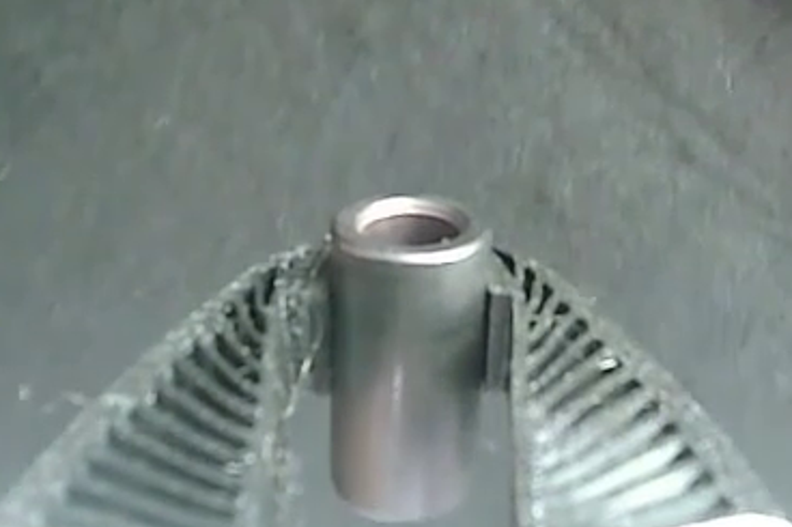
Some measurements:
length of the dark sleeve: 4.2 centimetres
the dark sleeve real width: 2.0 centimetres
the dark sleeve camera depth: 11.7 centimetres
